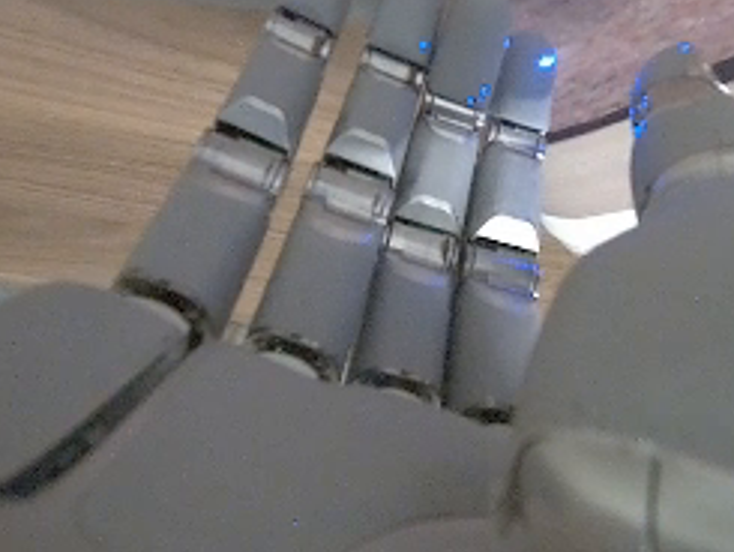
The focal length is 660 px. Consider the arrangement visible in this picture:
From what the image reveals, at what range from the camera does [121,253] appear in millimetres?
471

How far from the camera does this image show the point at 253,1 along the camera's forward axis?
11.57 inches

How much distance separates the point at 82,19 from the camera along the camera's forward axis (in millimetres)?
323

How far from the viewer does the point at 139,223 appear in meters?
0.44

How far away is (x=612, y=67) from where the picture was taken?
0.647 ft

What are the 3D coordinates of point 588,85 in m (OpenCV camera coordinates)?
(0.072, -0.056, 0.203)

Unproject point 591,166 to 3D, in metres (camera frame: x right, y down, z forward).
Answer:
(0.077, -0.034, 0.215)

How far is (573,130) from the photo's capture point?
21.1 cm

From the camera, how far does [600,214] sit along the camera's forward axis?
0.732 feet

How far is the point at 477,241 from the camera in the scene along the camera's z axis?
0.397 feet

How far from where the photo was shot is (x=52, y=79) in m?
0.36
